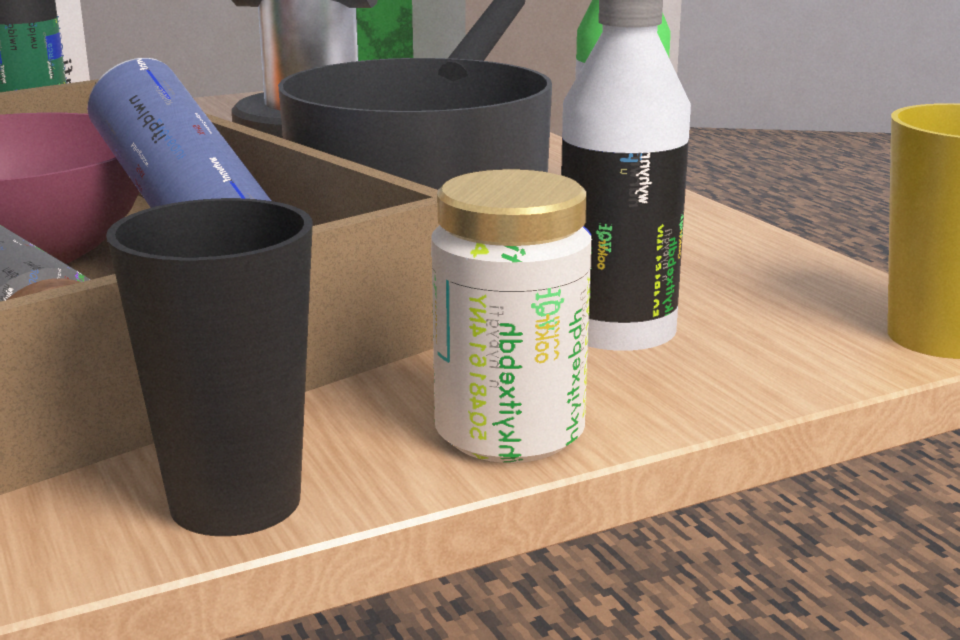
The can near <165, 137> is how far from the cup near <220, 353> (centimeters)? Tell me briefly.
Roughly 25.3 centimetres in a straight line.

Report the depth value at the jar near <510, 313>. Measure in centimeters. Tell me briefly.
I'd estimate 47.1 centimetres.

What's the camera depth reading for the can near <165, 137> (centimeters)? Tell me briefly.
63.2 centimetres from the camera.

